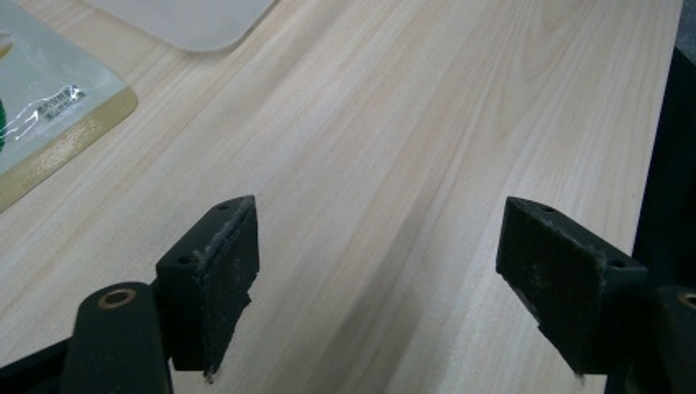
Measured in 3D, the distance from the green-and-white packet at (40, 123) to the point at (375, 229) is 13.6 centimetres.
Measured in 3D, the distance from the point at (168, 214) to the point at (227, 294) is 7.6 centimetres.
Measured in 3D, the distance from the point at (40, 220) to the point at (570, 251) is 16.7 centimetres.
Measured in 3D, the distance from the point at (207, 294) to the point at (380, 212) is 8.9 centimetres.
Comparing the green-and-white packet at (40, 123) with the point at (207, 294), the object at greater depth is the green-and-white packet at (40, 123).
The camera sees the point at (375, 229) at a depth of 14.2 centimetres.
